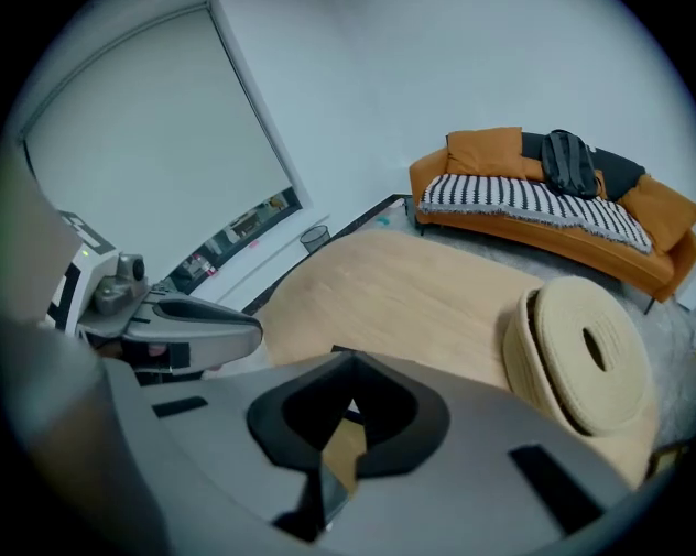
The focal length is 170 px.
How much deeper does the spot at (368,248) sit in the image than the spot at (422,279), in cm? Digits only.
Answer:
15.3
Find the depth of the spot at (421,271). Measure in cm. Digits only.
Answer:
36.3
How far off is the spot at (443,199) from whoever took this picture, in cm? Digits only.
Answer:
78.7
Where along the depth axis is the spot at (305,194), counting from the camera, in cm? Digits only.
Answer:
120.4
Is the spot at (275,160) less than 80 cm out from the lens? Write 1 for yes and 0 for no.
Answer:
0
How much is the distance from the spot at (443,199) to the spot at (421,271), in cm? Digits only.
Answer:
69.5
